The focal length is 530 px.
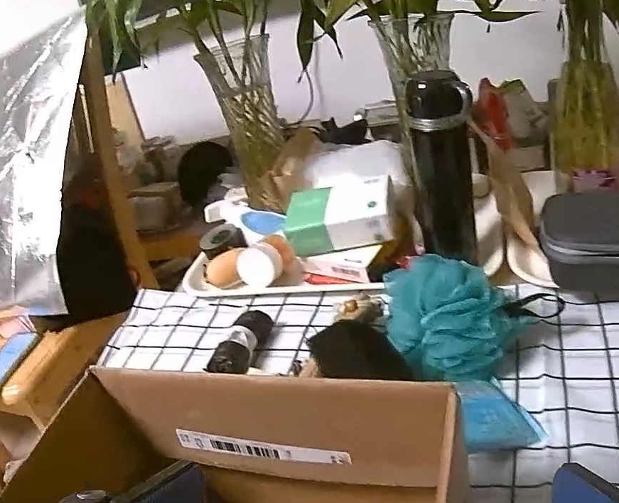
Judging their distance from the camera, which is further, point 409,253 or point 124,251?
point 124,251

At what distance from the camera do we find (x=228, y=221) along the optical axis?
33.40 inches

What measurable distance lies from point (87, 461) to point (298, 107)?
3.722 ft

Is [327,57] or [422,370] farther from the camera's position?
[327,57]

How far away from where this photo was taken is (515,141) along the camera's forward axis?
0.951 metres

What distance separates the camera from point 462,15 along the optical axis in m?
1.091

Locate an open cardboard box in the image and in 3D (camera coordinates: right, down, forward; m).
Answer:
(289,449), at (-0.014, 0.123, 0.320)

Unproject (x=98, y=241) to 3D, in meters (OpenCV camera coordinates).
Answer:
(-0.382, -0.029, 0.916)

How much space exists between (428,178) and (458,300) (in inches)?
6.69

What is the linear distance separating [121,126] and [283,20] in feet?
1.910

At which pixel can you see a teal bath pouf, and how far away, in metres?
[445,317], 0.455 metres

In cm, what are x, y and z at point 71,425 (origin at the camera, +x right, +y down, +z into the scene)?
(-17.1, 11.4, 33.5)

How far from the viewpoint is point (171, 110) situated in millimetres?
1456

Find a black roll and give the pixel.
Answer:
(239, 339)

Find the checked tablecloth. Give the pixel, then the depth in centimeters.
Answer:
(616, 413), 39.2 centimeters

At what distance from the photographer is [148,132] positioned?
1518 millimetres

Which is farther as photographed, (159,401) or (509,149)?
(509,149)

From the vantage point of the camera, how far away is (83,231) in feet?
2.922

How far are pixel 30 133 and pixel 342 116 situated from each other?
75.1 centimetres

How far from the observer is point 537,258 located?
0.601m

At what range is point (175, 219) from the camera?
1.197 meters
